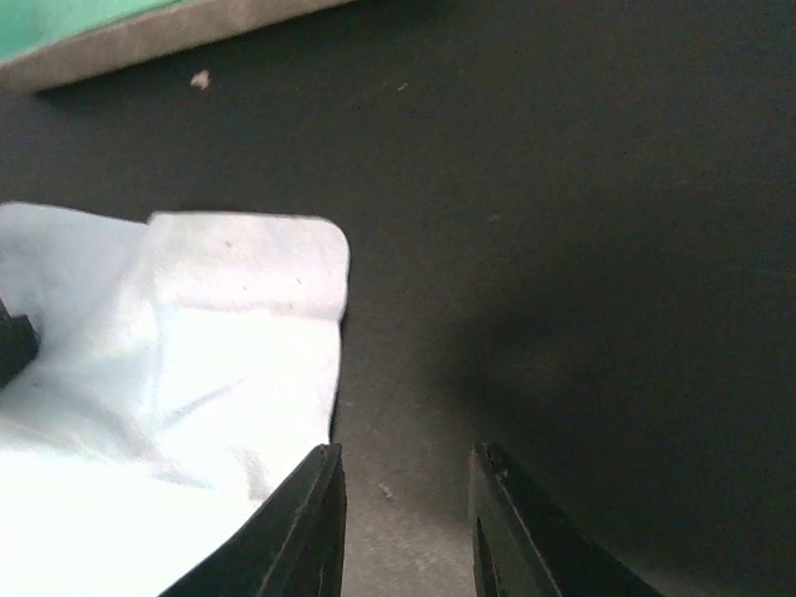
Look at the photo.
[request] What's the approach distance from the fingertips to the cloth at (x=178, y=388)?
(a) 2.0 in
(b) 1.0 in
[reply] (a) 2.0 in
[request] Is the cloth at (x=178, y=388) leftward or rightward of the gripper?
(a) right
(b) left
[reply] (b) left
